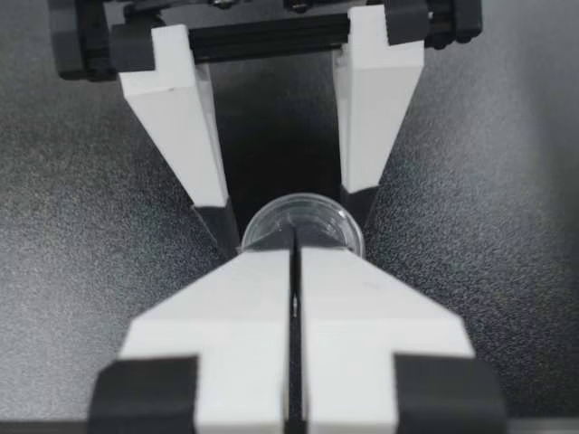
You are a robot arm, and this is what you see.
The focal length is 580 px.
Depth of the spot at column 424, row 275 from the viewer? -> Approximately 23 cm
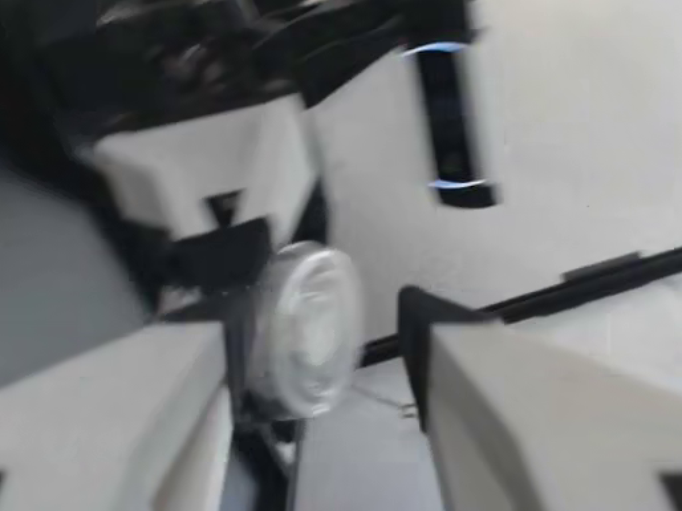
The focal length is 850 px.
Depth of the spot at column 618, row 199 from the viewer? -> Approximately 84 cm
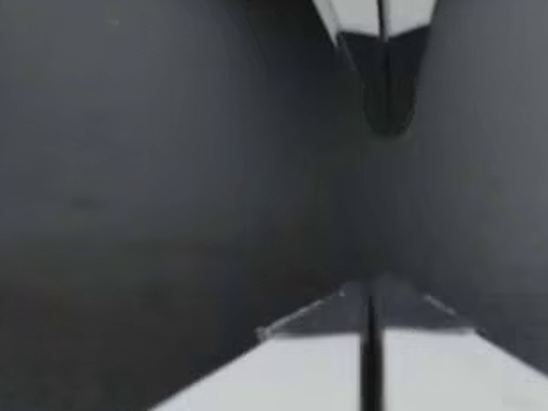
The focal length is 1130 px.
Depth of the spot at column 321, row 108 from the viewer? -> Approximately 45 cm
